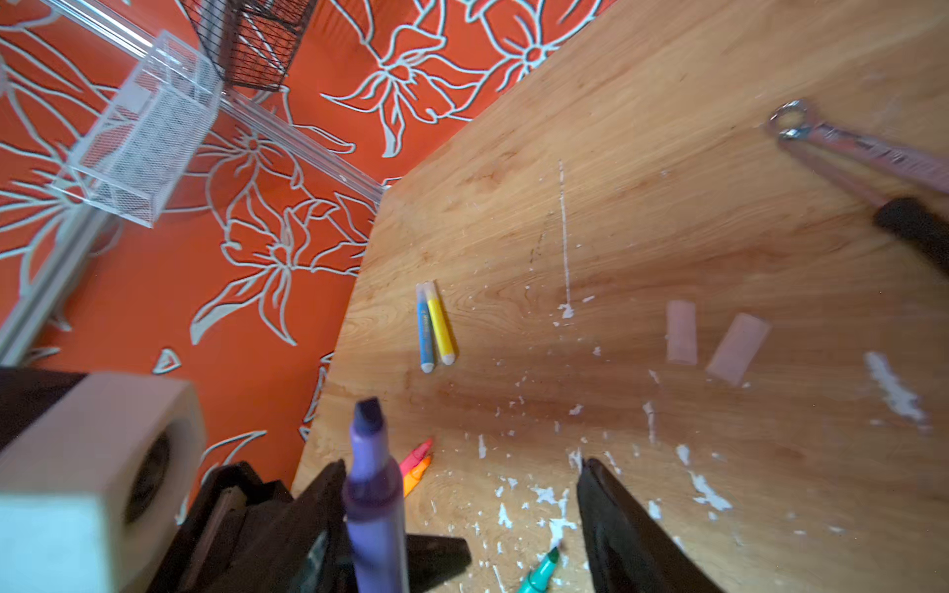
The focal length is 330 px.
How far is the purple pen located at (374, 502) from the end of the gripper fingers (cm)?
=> 2.7cm, roughly.
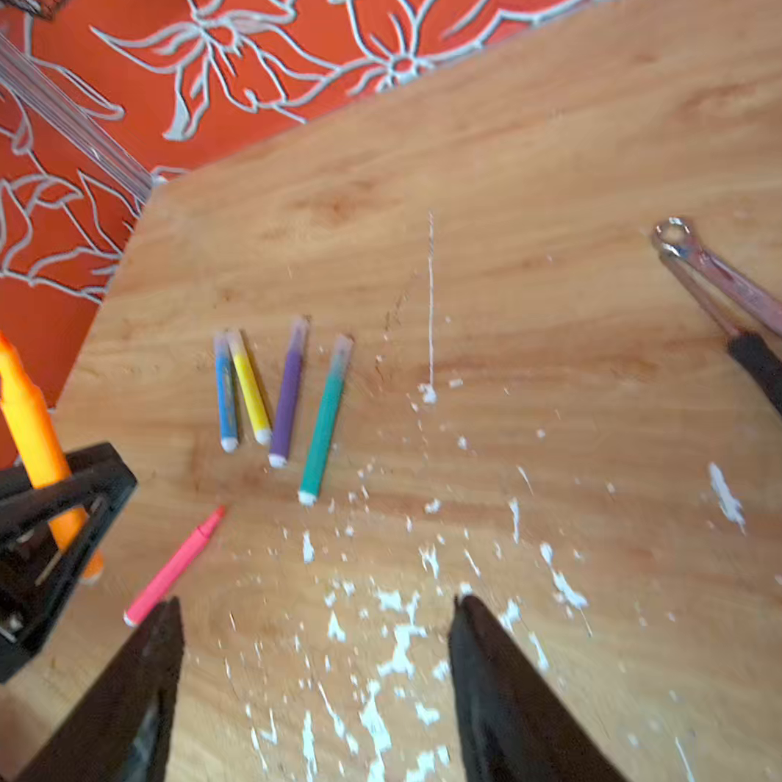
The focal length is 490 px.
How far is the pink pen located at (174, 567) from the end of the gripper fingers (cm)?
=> 37.7cm, roughly.
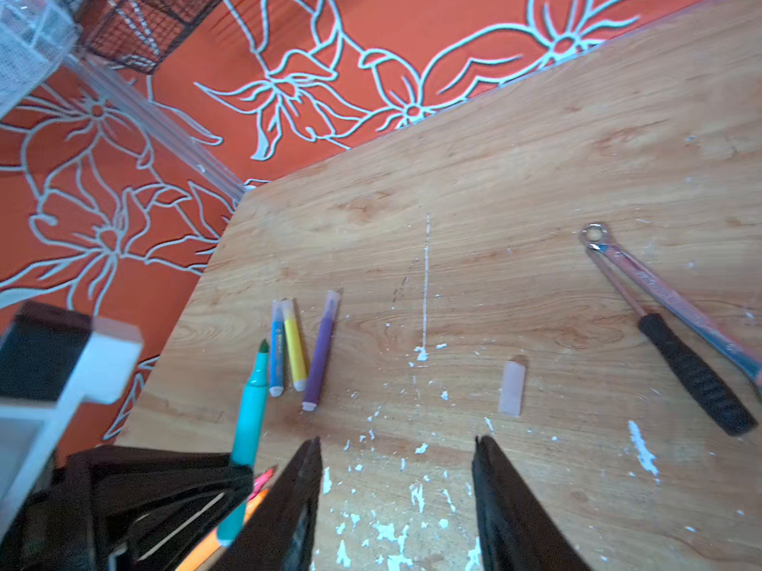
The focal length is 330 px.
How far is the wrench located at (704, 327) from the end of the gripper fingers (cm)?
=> 23.4cm, roughly.
